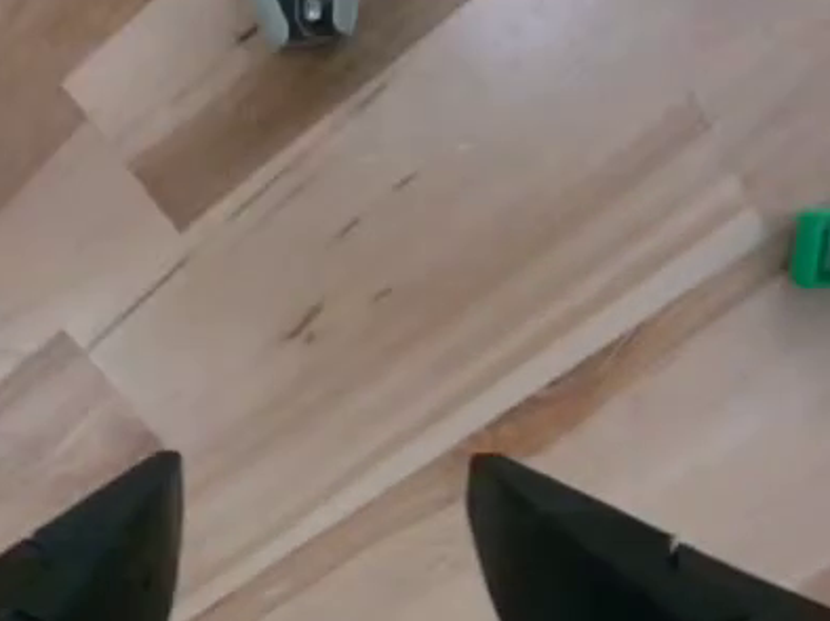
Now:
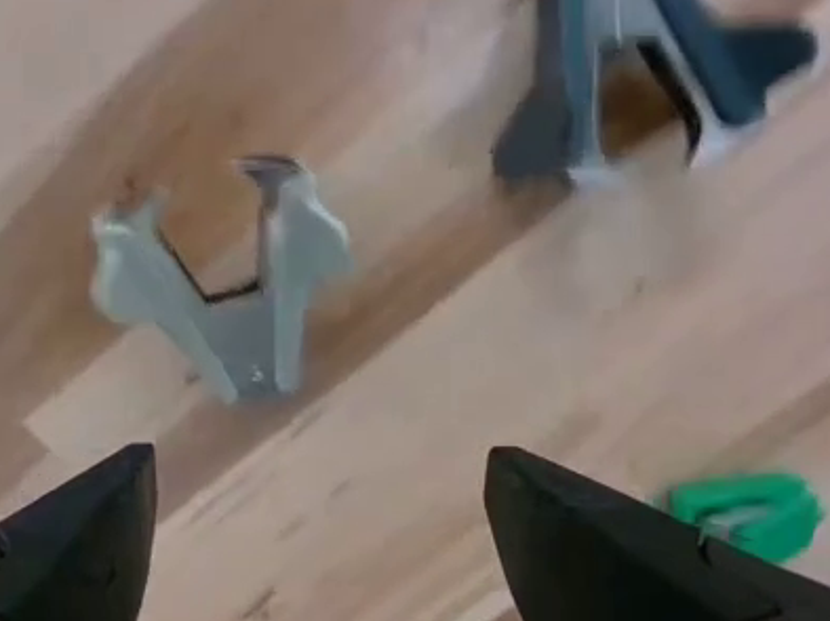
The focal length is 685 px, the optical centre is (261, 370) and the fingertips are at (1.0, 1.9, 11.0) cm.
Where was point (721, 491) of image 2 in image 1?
out of view
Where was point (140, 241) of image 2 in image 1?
out of view
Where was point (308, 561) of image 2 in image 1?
[363, 272]
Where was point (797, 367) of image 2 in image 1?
out of view
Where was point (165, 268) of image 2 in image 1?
out of view
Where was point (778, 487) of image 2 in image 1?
out of view
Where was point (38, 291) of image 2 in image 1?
out of view
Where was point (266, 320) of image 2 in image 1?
out of view
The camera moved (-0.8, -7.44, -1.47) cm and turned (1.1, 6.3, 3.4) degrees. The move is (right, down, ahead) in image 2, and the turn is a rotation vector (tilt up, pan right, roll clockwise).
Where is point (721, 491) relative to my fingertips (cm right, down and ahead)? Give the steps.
In image 1: out of view, so can't triangulate
Depth by eye ≈ 18.4 cm
Right of the camera ≈ 12.5 cm
Down from the camera ≈ 3.3 cm
Offset = (right, down, depth) − fingertips = (12.5, 3.3, 18.4) − (1.0, 1.9, 11.0) = (11.5, 1.4, 7.4) cm
Is that point where the fingertips would close? no
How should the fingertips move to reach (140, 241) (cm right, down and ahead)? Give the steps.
In image 1: out of view, so can't triangulate
Depth by eye ≈ 15.0 cm
Right of the camera = (x − centre x) × depth ÷ focal length = (140 − 261) × 15.0 ÷ 685 = -2.6 cm
Down from the camera = (y − centre y) × depth ÷ focal length = (241 − 370) × 15.0 ÷ 685 = -2.8 cm
Offset = (right, down, depth) − fingertips = (-2.6, -2.8, 15.0) − (1.0, 1.9, 11.0) = (-3.6, -4.7, 4.0) cm
Is that point where the fingertips would close? no
